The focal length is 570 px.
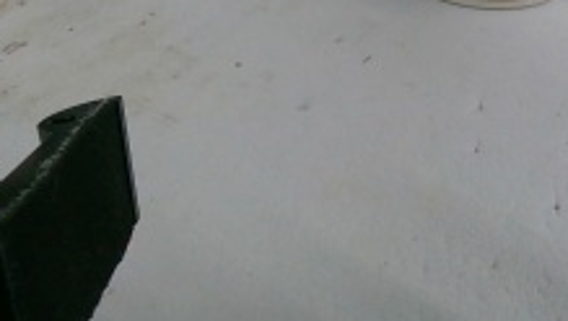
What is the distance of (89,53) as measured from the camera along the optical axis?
0.669 ft

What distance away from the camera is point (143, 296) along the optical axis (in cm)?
13.6

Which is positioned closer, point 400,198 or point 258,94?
point 400,198

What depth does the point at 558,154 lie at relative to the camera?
0.16 metres

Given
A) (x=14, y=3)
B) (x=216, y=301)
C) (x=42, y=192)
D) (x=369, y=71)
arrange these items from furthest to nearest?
(x=14, y=3)
(x=369, y=71)
(x=216, y=301)
(x=42, y=192)

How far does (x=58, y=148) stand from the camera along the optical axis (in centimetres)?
8.2

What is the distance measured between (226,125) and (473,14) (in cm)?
10.8

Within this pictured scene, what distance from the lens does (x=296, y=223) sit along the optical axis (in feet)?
0.49

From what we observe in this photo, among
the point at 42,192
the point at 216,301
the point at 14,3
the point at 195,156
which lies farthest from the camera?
the point at 14,3

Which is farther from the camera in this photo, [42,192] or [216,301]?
[216,301]

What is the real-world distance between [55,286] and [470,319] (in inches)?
3.61

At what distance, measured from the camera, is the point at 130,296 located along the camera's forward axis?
0.447 feet

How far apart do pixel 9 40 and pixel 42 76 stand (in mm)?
29

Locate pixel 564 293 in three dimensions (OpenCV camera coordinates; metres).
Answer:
(0.067, 0.032, 0.131)

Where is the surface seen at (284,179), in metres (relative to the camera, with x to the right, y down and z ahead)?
(0.000, 0.005, 0.159)

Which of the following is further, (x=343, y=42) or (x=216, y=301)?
(x=343, y=42)

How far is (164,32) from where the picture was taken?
0.21 meters

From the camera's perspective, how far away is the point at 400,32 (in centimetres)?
20.6

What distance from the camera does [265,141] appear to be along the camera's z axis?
0.17m

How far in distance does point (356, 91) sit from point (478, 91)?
4.0 centimetres

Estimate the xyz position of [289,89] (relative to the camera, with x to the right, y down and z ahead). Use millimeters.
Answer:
(2, -24, 186)
